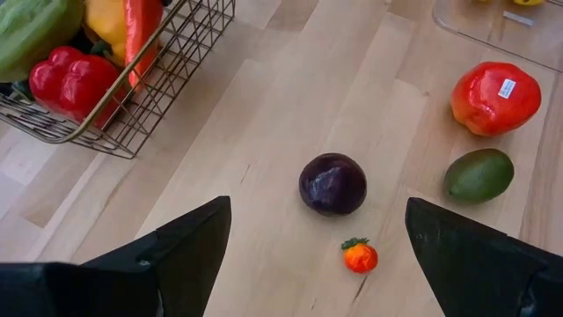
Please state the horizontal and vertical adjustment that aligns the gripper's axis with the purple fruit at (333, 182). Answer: right by 1.5 in, down by 2.4 in
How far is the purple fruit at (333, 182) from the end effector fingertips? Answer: 7.0 in
